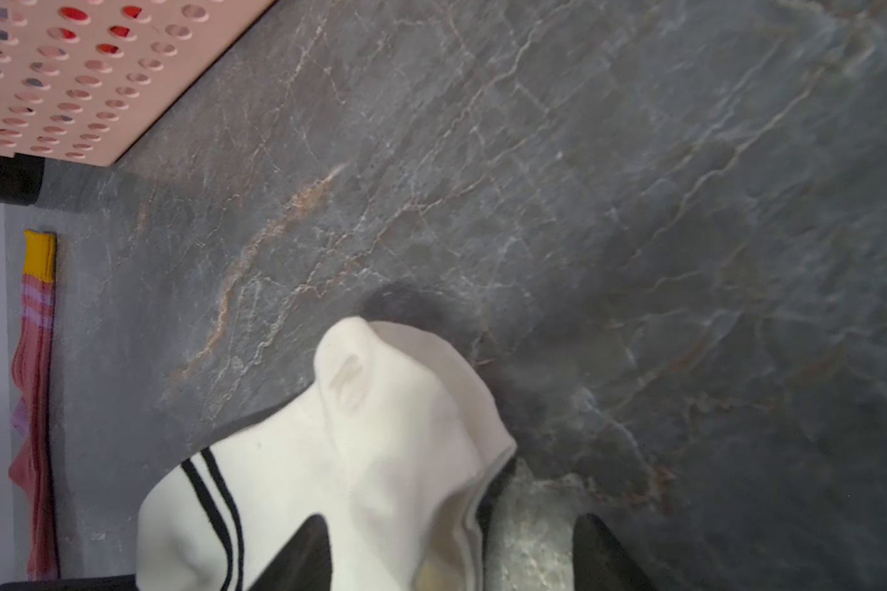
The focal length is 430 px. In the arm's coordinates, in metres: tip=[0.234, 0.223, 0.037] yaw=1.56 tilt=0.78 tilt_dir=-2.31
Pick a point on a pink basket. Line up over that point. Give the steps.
Pink basket: at (91, 18)
Spot straight below the gripper: (505, 502)
Gap right in the image: about -0.155 m
Gap up in the image: about 0.153 m
Image right, in the arm's axes = (cos(yaw), sin(yaw)) = (cos(1.56), sin(1.56)) = (0.011, 1.000)
Image up, in the arm's axes = (-sin(yaw), cos(yaw)) = (-1.000, 0.011)
Move = gap right * image right + gap up * image up = -0.155 * (0.011, 1.000) + 0.153 * (-1.000, 0.011) = (-0.155, -0.153) m
Target = tip + move = (0.234, 0.223) + (-0.155, -0.153) = (0.079, 0.070) m
Length of the move = sqrt((-0.155)^2 + (-0.153)^2) = 0.218 m
Lined up before the move (within 0.02 m)? 0.218 >= 0.02, so no
